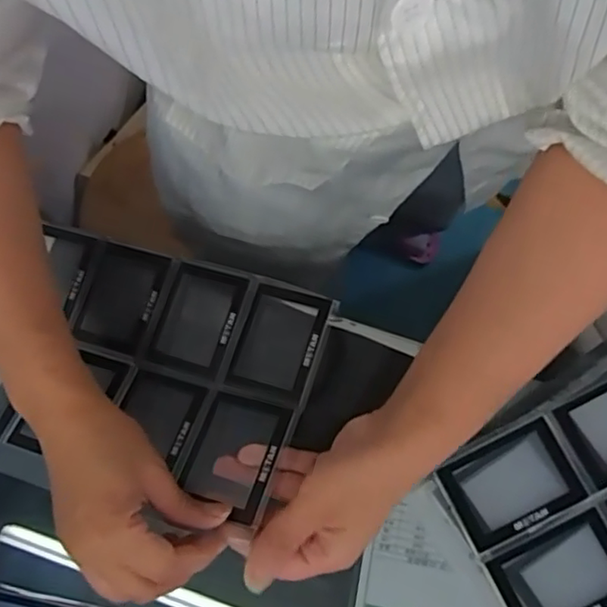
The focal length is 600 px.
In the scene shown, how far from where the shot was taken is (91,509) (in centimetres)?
32.3

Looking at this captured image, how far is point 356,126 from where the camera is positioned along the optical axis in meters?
0.30

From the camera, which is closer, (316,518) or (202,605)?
(316,518)

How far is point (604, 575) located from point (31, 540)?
0.42 meters

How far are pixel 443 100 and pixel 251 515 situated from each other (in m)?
0.27

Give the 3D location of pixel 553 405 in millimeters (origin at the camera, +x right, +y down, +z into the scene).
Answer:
(176, 73, 437)

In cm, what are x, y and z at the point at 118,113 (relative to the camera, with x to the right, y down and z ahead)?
(-36.6, -37.3, 115.9)

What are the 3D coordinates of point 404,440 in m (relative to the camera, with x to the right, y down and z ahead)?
(0.056, 0.077, 0.341)

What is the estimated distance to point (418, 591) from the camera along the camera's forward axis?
0.47 m

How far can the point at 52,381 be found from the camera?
34.5 cm

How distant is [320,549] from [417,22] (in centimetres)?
28.3

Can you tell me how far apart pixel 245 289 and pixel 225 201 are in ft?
0.26

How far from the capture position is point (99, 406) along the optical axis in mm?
351

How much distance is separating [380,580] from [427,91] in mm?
364

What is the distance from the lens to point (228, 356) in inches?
17.98

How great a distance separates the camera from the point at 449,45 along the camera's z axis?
249 mm

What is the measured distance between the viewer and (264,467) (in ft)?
1.32

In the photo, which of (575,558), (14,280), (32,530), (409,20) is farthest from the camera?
(32,530)

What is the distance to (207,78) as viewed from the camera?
0.793 feet

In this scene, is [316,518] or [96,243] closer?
[316,518]

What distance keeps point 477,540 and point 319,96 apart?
314 millimetres

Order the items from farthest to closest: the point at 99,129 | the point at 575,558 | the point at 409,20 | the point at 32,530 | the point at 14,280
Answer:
the point at 99,129, the point at 32,530, the point at 575,558, the point at 14,280, the point at 409,20

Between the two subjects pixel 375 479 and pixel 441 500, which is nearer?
pixel 375 479
